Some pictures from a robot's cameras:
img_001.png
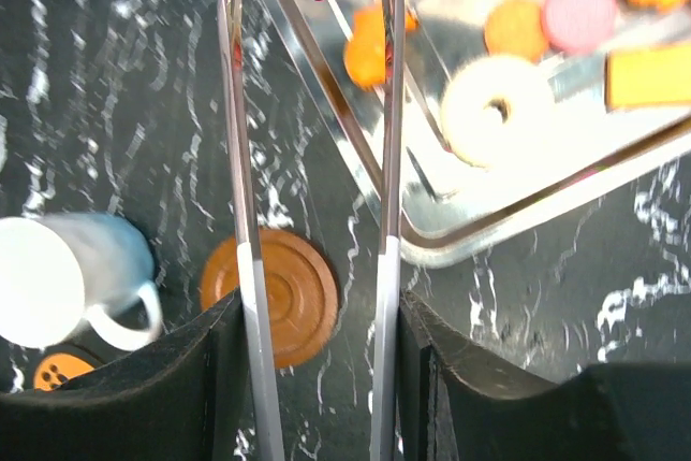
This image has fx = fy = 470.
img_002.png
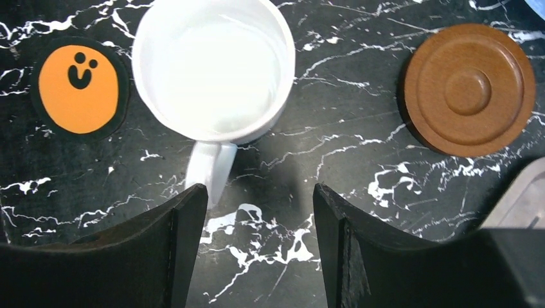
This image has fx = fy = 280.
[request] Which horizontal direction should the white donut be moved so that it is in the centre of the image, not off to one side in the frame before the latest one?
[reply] Left.
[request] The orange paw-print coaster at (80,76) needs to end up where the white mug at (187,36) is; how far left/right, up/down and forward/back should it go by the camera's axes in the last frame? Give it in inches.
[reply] Right 4.4 in; up 0.1 in; back 2.8 in.
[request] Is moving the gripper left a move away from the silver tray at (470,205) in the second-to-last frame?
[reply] Yes.
